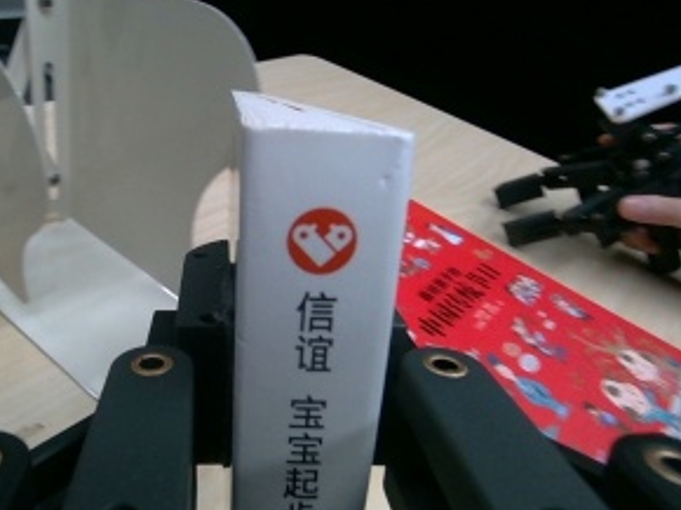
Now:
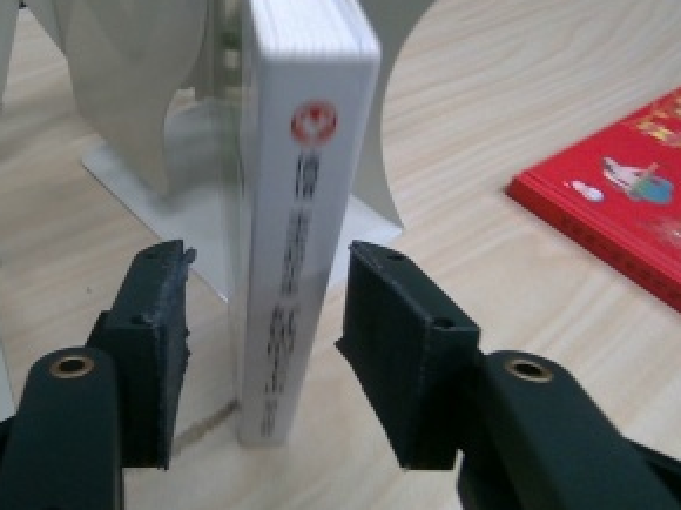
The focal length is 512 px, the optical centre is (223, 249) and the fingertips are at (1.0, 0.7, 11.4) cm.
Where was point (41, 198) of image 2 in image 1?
out of view
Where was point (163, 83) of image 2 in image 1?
[29, 212]
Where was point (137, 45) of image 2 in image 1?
[10, 184]
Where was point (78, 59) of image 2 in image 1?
out of view
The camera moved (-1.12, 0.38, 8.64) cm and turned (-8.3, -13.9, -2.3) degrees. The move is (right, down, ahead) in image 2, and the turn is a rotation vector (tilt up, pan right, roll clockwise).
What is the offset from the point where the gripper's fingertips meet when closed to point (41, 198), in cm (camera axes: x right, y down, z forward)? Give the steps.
In image 1: out of view, so can't triangulate
Depth ~ 23.2 cm
Right of the camera = (x - centre x) * depth / focal length = (41 - 223) * 23.2 / 512 = -8.2 cm
Down from the camera = (y - centre y) * depth / focal length = (198 - 249) * 23.2 / 512 = -2.3 cm
Offset = (right, down, depth) - fingertips = (-8.2, -2.3, 23.2) - (1.0, 0.7, 11.4) = (-9.2, -3.0, 11.8) cm
Would the fingertips close on that exact spot? no
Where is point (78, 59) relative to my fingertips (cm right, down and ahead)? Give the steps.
In image 1: out of view, so can't triangulate
Depth ~ 21.1 cm
Right of the camera = (x - centre x) * depth / focal length = (78 - 223) * 21.1 / 512 = -6.0 cm
Down from the camera = (y - centre y) * depth / focal length = (59 - 249) * 21.1 / 512 = -7.8 cm
Offset = (right, down, depth) - fingertips = (-6.0, -7.8, 21.1) - (1.0, 0.7, 11.4) = (-7.0, -8.5, 9.7) cm
Would the fingertips close on that exact spot? no
